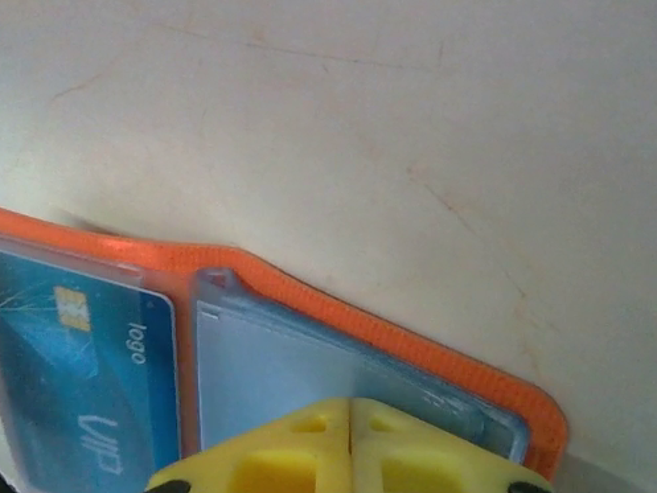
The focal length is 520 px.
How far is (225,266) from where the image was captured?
0.366ft

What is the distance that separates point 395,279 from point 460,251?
0.045 feet

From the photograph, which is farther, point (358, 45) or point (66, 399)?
point (66, 399)

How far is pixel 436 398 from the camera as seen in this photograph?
0.087m

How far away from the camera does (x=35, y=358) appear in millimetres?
138

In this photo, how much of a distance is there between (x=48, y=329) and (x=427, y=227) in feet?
0.332

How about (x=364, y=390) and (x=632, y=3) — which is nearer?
(x=632, y=3)

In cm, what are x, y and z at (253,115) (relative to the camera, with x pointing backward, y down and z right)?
(-9.7, -2.4, -1.4)

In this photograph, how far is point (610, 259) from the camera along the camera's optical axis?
67 millimetres

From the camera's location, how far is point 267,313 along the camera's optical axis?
0.336 feet

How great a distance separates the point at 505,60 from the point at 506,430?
2.19 inches

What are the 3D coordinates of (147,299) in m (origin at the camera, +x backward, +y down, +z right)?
(-0.114, 0.012, -0.039)

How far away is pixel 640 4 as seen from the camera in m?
0.056

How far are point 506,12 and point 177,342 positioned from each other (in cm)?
9.1

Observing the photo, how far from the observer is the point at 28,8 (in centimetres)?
13.2

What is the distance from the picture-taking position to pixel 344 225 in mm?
92

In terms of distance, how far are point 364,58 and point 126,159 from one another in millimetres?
73

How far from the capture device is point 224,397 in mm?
115

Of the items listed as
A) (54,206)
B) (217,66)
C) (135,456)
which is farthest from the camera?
(54,206)

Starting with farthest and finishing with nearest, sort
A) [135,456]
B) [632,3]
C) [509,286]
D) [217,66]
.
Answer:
[135,456], [217,66], [509,286], [632,3]

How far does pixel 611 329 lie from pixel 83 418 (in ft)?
0.422

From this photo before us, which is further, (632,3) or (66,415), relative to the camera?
(66,415)

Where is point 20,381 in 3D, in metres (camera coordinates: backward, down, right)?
(-0.144, 0.037, -0.084)
